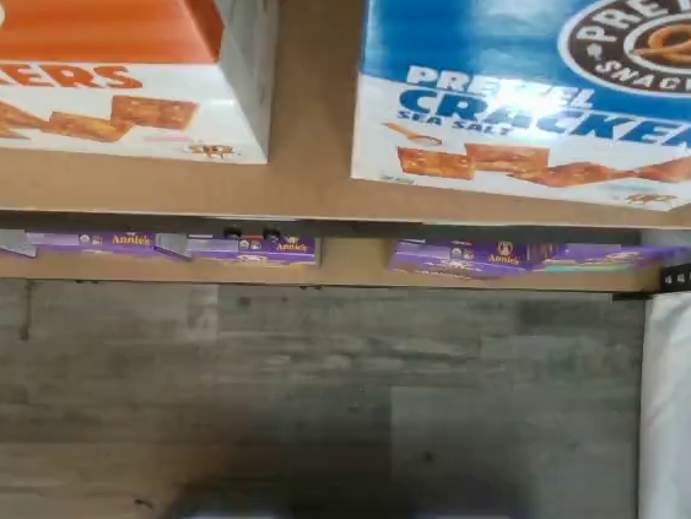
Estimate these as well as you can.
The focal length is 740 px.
Okay, the surface at 522,147 versus the surface at 61,387: which one's closer to the camera? -> the surface at 522,147
Depth reading at the surface at 625,369? -> 40.8in
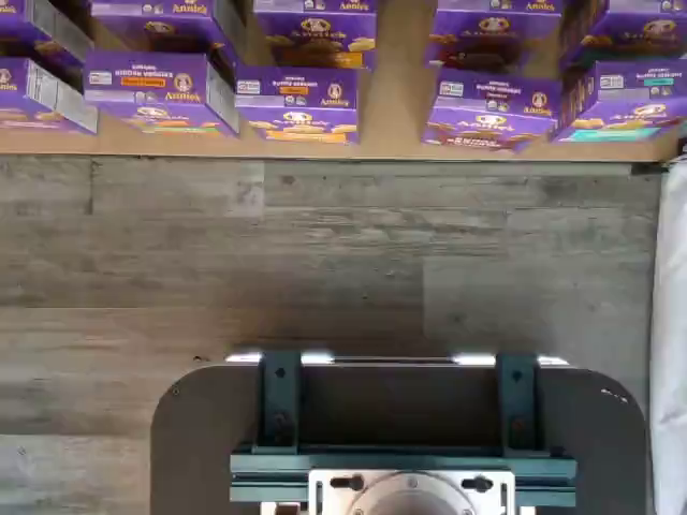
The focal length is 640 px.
Depth reading at the surface at 163,143? -> 37.1in
